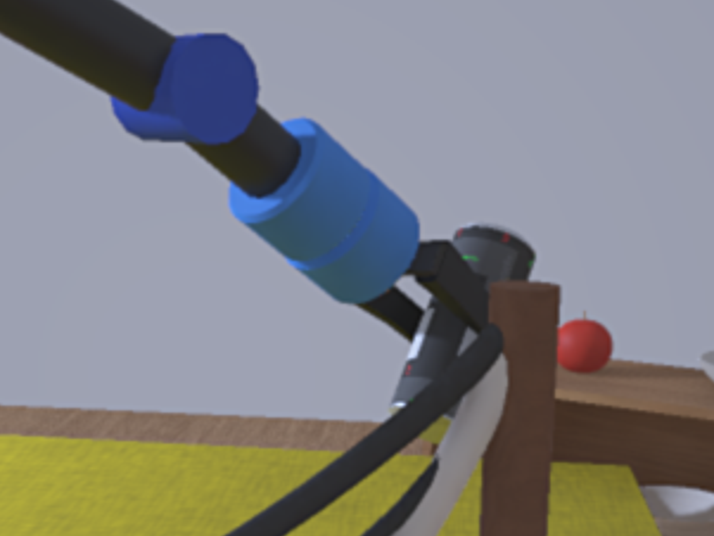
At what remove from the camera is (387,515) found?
0.294 m

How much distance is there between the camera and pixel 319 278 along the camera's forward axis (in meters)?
0.691

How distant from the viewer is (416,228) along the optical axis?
2.308 ft

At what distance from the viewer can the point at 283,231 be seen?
65.7cm

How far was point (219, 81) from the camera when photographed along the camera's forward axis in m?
0.602

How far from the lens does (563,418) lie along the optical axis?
5.332 feet

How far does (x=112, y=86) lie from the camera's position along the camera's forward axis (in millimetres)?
587
